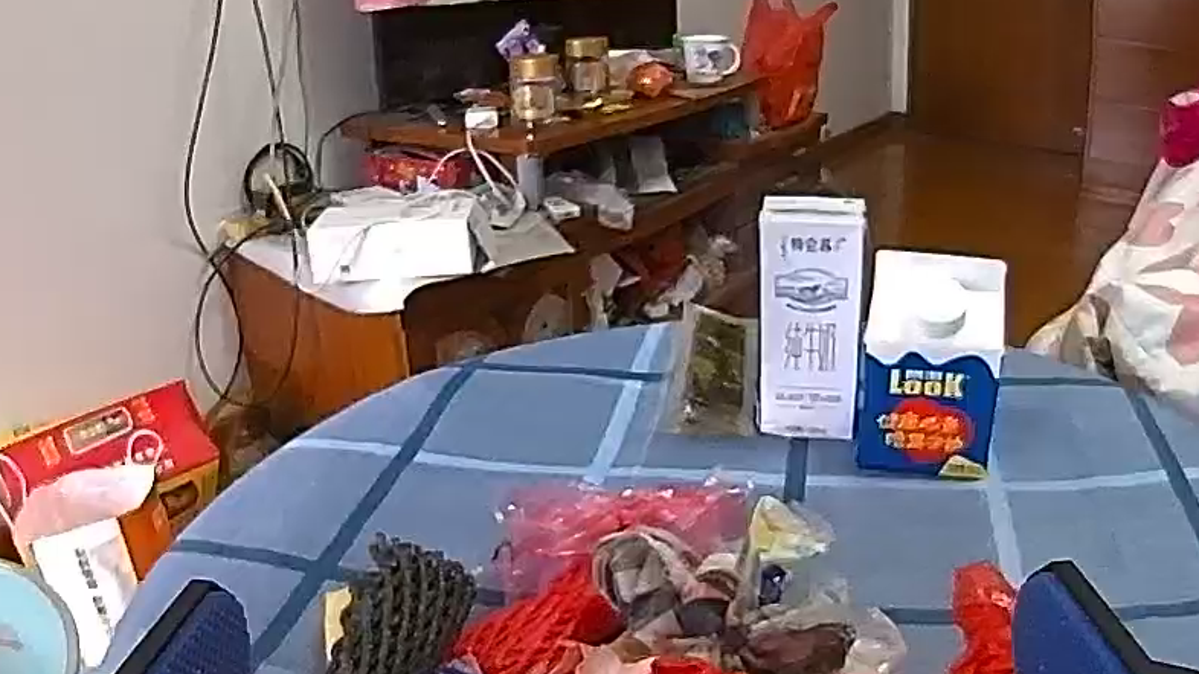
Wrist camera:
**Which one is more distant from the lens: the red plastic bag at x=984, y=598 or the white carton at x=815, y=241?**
white carton

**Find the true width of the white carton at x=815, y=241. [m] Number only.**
0.053

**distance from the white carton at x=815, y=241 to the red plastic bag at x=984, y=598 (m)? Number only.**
0.222

